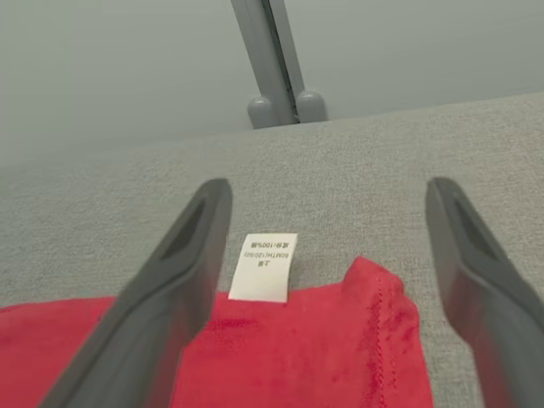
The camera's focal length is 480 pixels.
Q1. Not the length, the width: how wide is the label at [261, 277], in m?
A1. 0.02 m

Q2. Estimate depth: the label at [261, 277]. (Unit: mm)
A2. 203 mm

